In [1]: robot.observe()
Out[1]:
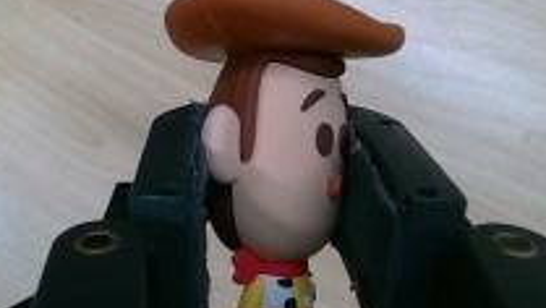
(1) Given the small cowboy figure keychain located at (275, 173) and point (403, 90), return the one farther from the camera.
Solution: point (403, 90)
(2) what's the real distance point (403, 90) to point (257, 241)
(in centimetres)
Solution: ~21.7 centimeters
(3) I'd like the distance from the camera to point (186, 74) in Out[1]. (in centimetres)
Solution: ~28.0 centimeters
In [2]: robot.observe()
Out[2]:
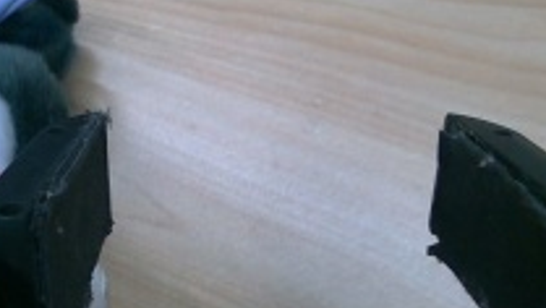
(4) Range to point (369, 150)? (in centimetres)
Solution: ~18.0 centimeters
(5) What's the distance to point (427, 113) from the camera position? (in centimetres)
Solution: ~18.8 centimeters
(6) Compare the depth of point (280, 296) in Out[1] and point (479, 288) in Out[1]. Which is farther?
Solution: point (280, 296) in Out[1]
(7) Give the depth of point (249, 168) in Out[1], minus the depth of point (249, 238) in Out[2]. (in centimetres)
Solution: -7.5 centimeters
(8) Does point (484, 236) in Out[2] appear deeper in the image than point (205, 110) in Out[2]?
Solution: no
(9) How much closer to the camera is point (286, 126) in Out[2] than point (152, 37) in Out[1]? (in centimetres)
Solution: 9.6 centimeters
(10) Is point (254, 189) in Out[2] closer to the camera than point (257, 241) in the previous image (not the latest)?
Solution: no
